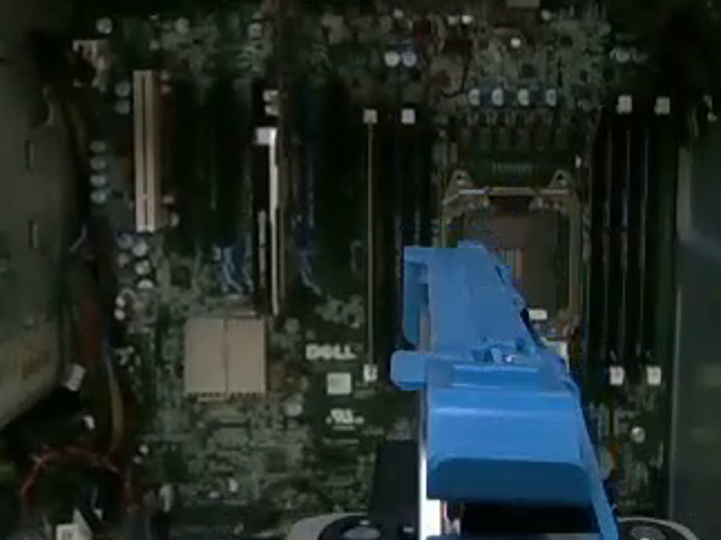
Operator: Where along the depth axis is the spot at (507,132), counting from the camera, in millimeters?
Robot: Close to 467 mm.
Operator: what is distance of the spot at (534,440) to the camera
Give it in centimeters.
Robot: About 10.2 cm.
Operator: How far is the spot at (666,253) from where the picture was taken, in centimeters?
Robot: The camera is 47.8 cm from the spot at (666,253).
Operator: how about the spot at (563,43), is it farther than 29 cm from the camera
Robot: yes
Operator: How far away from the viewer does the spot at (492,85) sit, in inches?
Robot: It's 18.4 in away.
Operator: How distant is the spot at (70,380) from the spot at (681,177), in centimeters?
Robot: They're about 35.4 cm apart.
